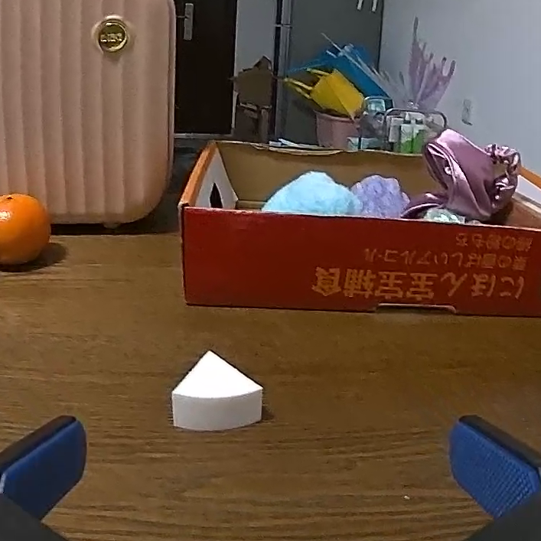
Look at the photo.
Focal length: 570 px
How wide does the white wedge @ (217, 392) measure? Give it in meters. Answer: 0.044
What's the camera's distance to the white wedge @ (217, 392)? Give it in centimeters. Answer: 27.2
